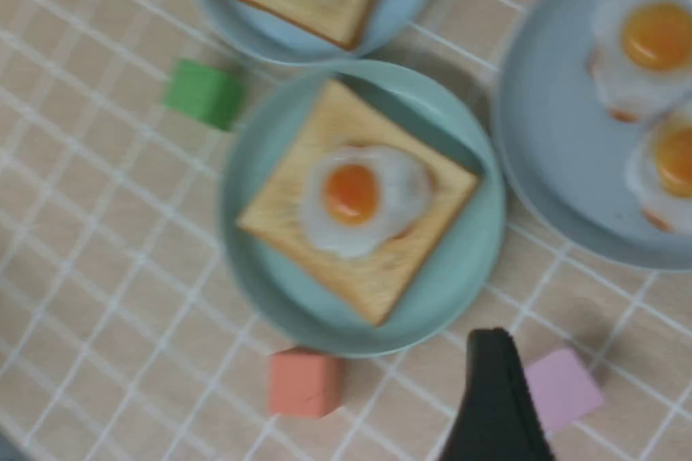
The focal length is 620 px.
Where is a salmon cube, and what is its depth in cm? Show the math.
Pixel: (305, 383)
Edges: (268, 380), (343, 386)
Size in the image = √((343 - 268)² + (386 - 380)²) = 75 px
Physical size ≈ 4.8 cm
Distance = focal length × physical size / size in the image = 620 × 4.8 / 75 = 39.7 cm
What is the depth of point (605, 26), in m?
0.372
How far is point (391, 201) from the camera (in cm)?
37.8
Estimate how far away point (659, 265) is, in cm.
34.6
